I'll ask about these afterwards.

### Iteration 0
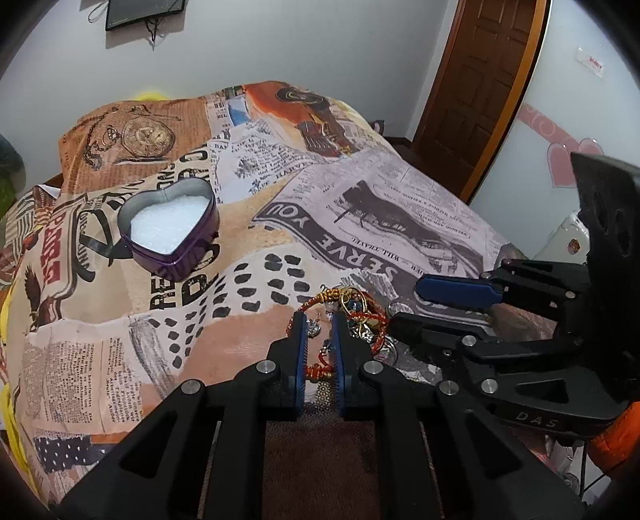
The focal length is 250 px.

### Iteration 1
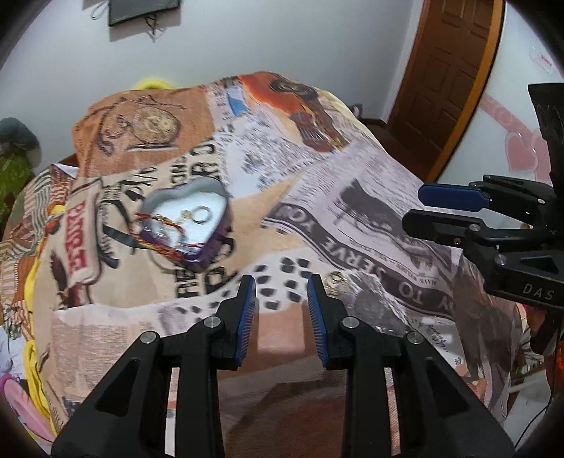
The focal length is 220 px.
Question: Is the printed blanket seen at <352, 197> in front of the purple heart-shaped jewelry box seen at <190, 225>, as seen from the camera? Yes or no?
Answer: No

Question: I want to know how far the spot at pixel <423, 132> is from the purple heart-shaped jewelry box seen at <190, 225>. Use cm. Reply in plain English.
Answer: Around 203.8cm.

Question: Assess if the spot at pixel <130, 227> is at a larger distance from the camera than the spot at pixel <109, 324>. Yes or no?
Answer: Yes

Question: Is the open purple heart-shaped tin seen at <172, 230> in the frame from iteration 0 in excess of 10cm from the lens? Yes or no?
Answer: Yes

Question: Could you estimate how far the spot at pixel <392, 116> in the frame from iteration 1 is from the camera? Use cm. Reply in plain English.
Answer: That's 174.7cm.

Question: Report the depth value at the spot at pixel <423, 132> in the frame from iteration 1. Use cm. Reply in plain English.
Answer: The depth is 149.1cm.

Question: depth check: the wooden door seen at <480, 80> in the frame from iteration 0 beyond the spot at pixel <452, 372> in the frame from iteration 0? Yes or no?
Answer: Yes

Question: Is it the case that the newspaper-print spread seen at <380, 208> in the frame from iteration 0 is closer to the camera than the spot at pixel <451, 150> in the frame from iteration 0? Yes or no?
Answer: Yes

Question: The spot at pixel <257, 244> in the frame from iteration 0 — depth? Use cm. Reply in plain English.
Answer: The camera is 17.2cm from the spot at pixel <257, 244> in the frame from iteration 0.

